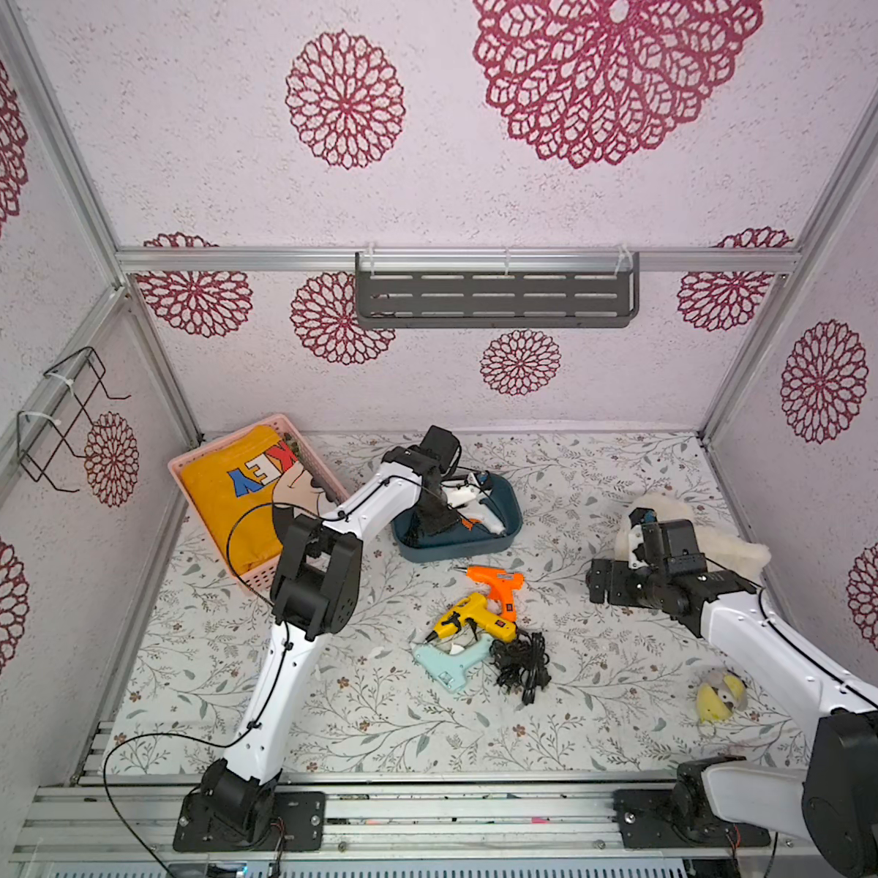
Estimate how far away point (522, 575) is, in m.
1.007
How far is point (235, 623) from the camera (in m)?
0.954
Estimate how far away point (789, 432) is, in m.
1.023
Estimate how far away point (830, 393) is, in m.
0.924
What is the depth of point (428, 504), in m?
0.904
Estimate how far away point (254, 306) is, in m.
1.041
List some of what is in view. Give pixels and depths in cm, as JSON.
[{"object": "mint green hot glue gun", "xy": [449, 669], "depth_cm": 87.8}, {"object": "orange hot glue gun", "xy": [502, 584], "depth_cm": 97.9}, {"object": "yellow hot glue gun", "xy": [473, 609], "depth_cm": 94.0}, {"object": "black bundled power cords", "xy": [522, 663], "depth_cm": 87.4}]
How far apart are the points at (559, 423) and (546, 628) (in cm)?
52.7
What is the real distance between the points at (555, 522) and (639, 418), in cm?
37.5
